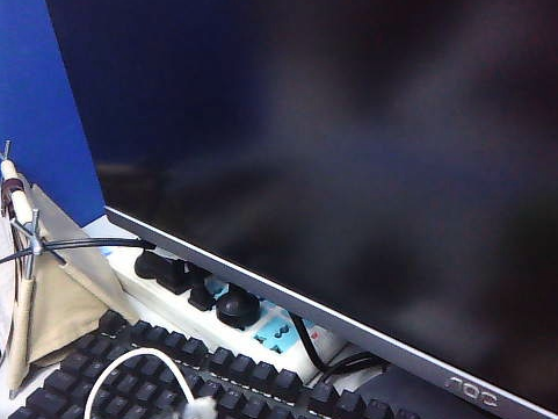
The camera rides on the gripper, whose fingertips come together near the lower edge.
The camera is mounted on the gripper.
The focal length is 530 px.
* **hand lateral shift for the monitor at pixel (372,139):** Right 6.6 cm.
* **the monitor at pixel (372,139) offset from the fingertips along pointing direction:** 14.2 cm.
